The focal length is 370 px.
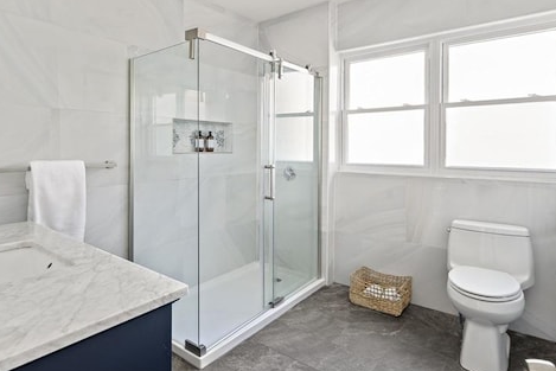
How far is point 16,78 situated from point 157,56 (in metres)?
0.83

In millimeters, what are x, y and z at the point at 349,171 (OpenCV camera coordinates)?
(575, -117, 3099)

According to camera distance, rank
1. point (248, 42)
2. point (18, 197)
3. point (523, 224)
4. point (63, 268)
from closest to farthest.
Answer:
point (63, 268) < point (18, 197) < point (523, 224) < point (248, 42)

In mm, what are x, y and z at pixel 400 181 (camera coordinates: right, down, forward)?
(901, -27, 2840)

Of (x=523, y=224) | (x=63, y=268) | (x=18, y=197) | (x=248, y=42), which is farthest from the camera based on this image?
(x=248, y=42)

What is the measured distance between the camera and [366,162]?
3.07m

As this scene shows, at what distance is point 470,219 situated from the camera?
8.43 feet

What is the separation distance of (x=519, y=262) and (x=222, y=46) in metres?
2.20

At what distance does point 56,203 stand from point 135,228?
0.60m

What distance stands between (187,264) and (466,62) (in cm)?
236

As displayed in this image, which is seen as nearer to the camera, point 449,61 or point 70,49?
point 70,49

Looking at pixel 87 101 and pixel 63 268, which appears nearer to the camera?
pixel 63 268

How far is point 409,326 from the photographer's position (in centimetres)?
250

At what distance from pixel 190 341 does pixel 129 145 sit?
1271 mm

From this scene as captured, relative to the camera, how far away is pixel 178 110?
2390 millimetres

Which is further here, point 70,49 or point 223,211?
point 223,211

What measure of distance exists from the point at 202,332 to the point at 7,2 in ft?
6.66

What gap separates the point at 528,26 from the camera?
243 cm

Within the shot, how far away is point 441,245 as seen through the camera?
269 cm

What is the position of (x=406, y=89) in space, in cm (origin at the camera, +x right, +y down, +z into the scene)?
(96, -72, 287)

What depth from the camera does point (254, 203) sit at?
2.88 m

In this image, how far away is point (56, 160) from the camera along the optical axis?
1.97m

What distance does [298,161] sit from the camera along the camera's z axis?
2.95m
